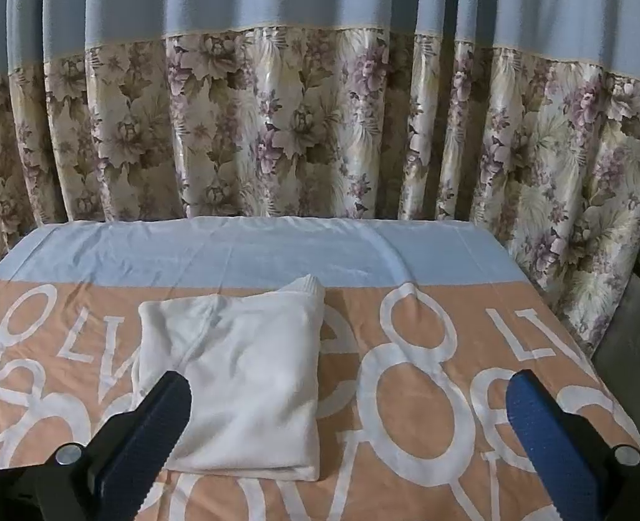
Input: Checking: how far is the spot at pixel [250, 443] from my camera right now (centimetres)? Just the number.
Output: 32.0
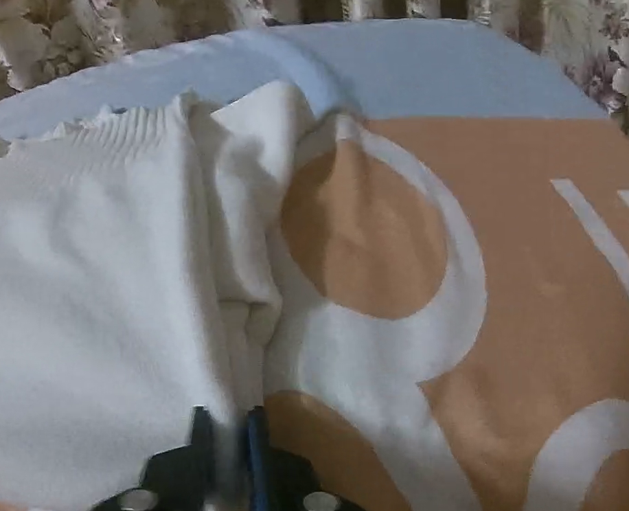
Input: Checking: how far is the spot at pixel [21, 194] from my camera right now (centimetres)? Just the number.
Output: 21.4
